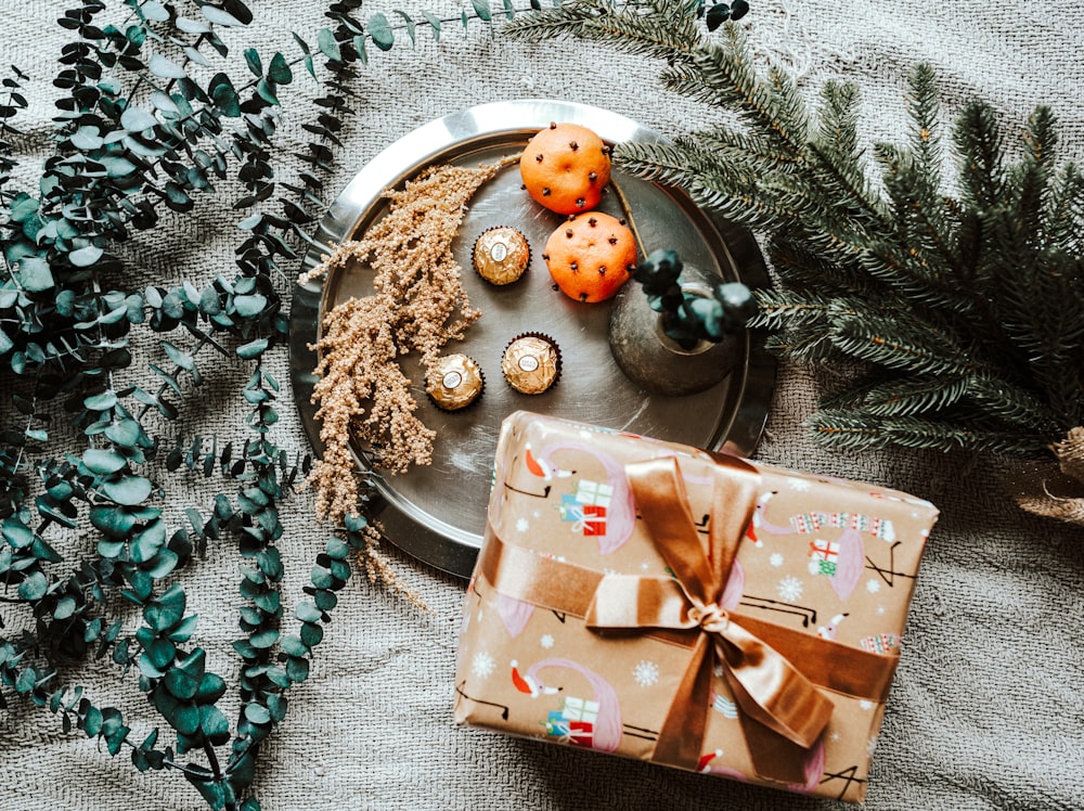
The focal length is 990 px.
Width of the clove-studded orange near [566, 168] please. Use inches. A rough figure will do. Don't use digits.
two inches
What does the wrapped gift box near [686, 607] measure across in inches? A rough figure will do. Don't use digits.
nine inches
Ignore everything else; how wide is the round metal platter near [521, 308] in inches? A rough figure will do. Don't use digits.
twelve inches
